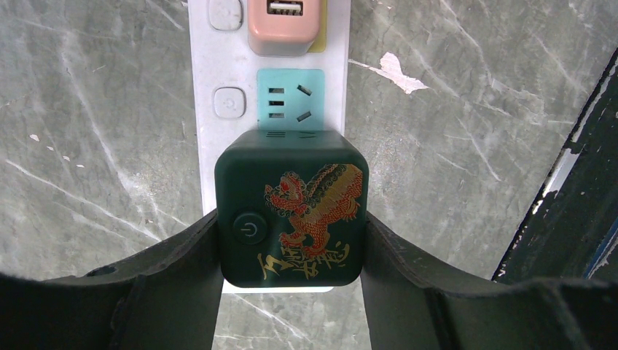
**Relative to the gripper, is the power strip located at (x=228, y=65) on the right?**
No

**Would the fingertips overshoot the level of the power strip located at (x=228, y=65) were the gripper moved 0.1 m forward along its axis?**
Yes

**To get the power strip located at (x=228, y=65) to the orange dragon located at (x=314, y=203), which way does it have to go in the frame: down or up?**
Down

